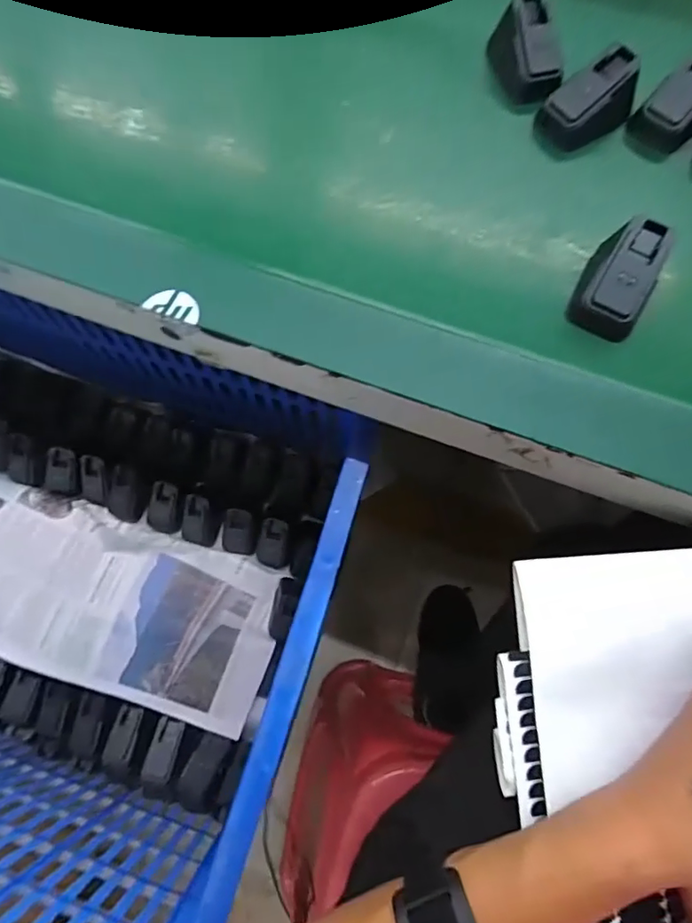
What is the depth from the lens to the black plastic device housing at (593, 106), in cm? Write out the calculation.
Opposite edges: (536, 134), (639, 63)
Real span across the line of sight ≈ 9.4 cm
Apparent span = √((639 − 536)² + (134 − 63)²) = 125 px
Focal length ≈ 520 px
Depth = focal length × real span / apparent span = 520 × 9.4 / 125 = 39.1 cm
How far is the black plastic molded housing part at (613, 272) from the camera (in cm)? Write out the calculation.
Opposite edges: (649, 219), (591, 334)
Real span across the line of sight ≈ 8.3 cm
Apparent span = √((649 − 591)² + (334 − 219)²) = 129 px
Depth = focal length × real span / apparent span = 520 × 8.3 / 129 = 33.5 cm
